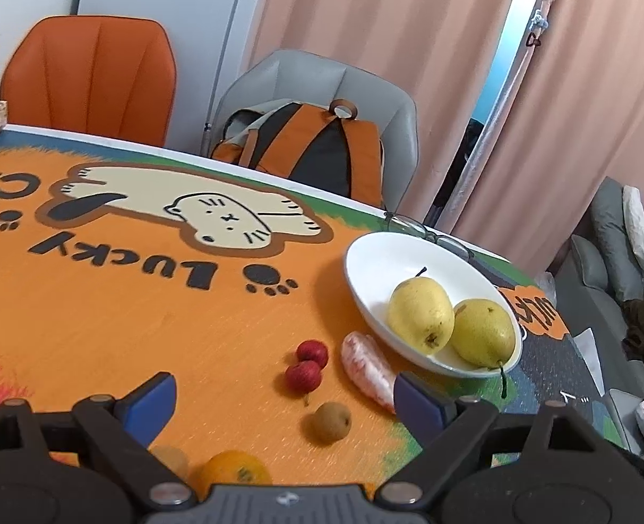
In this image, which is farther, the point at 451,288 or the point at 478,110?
the point at 478,110

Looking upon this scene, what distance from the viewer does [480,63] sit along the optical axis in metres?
1.422

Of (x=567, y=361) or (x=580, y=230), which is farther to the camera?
(x=580, y=230)

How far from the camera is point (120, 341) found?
0.852 ft

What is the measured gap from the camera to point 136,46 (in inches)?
33.55

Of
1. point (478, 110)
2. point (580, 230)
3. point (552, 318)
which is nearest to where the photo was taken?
point (552, 318)

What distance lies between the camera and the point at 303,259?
1.393 feet

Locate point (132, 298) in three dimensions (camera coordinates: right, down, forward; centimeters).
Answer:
(-15.5, 2.9, 29.6)

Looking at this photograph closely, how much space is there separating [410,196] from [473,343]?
1.488m

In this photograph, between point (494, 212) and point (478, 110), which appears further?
point (494, 212)

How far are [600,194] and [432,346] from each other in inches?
84.06

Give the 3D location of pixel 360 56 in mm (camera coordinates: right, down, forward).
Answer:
(165, -816, 1413)

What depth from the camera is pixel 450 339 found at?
35.7 cm

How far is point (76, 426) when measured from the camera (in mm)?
77

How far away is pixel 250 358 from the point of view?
0.292 m

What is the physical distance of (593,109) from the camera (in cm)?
146.9

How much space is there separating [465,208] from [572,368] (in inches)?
56.09

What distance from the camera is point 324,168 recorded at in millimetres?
781

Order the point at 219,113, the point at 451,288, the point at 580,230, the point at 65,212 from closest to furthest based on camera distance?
the point at 65,212
the point at 451,288
the point at 219,113
the point at 580,230

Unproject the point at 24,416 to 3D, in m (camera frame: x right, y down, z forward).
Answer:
(-0.072, 0.037, 0.070)

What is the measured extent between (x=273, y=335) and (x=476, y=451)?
0.255 m

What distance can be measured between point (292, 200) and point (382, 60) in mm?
1189

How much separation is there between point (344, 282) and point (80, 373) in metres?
0.272
